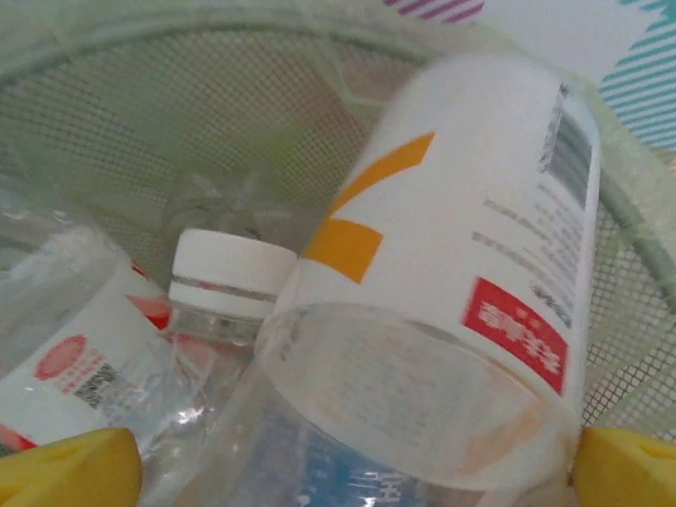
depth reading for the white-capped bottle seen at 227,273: 0.122 m
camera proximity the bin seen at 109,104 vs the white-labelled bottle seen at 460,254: the white-labelled bottle
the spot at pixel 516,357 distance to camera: 0.081 m
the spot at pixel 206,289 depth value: 0.123 m
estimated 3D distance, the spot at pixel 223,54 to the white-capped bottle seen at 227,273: 0.083 m
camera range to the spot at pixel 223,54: 0.165 m
